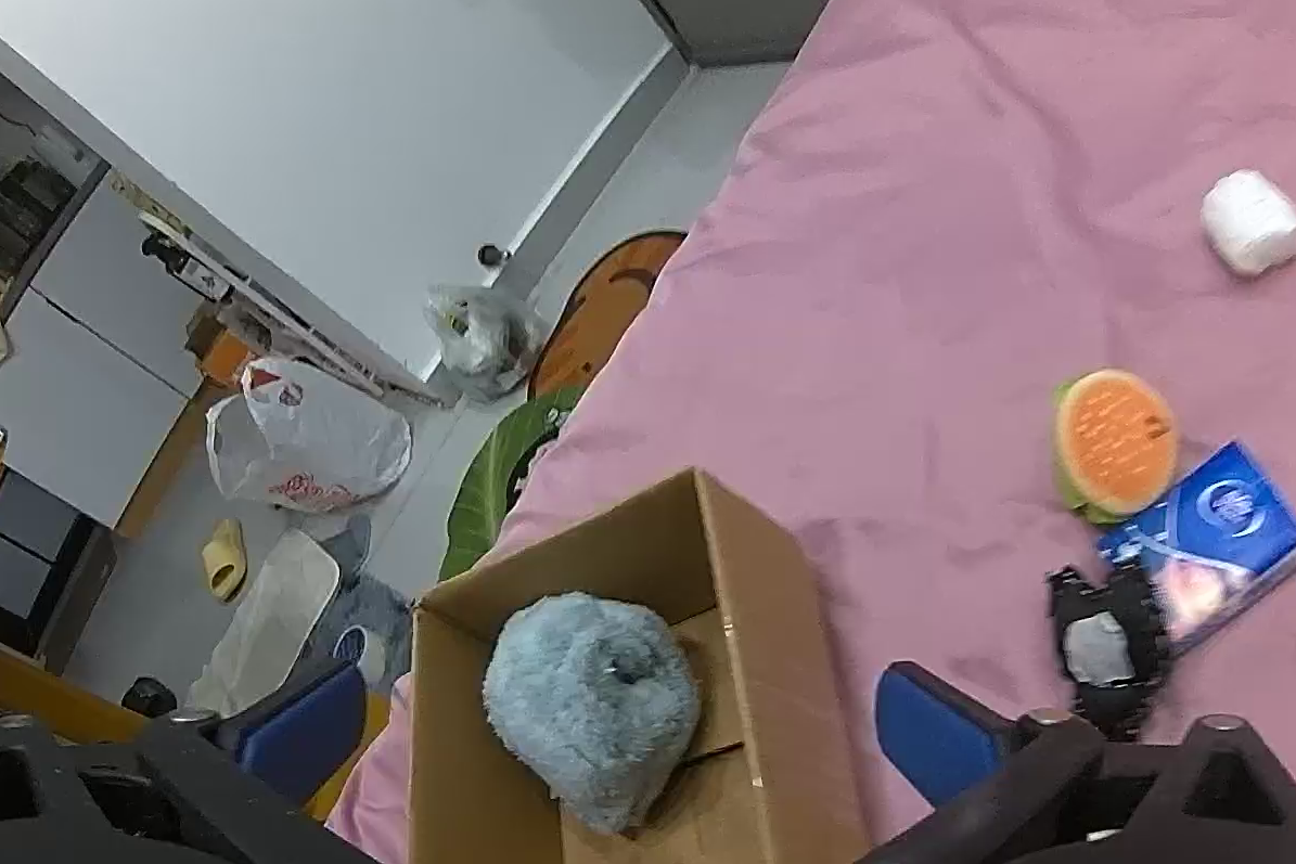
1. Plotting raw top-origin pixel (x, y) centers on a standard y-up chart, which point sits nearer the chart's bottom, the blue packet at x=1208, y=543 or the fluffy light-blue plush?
the blue packet
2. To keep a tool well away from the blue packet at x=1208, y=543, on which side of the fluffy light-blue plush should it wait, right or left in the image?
left
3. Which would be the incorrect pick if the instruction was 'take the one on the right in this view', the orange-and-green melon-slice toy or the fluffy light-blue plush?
the fluffy light-blue plush
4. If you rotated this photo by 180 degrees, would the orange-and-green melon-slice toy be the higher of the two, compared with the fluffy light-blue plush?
no
